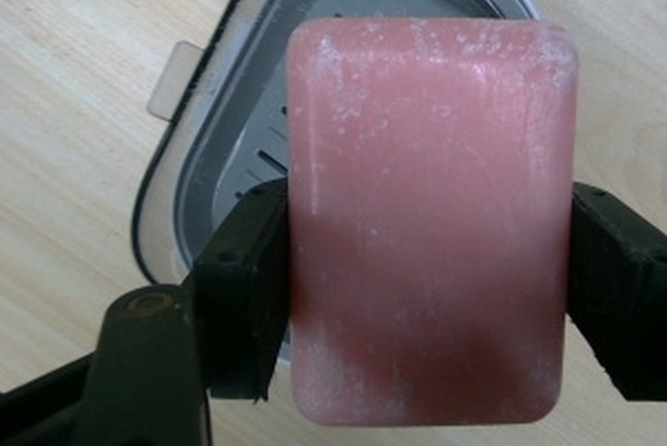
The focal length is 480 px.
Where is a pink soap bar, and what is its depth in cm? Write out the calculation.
Position in the image: (433, 100)
Endpoints: (432, 21), (432, 422)
Apparent size = 422 - 21 = 401 px
Real size ≈ 6.7 cm
Depth = focal length · real size / apparent size = 480 · 6.7 / 401 = 8.0 cm
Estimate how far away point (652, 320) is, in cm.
6.9
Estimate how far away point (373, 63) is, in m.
0.074
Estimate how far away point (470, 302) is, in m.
0.079
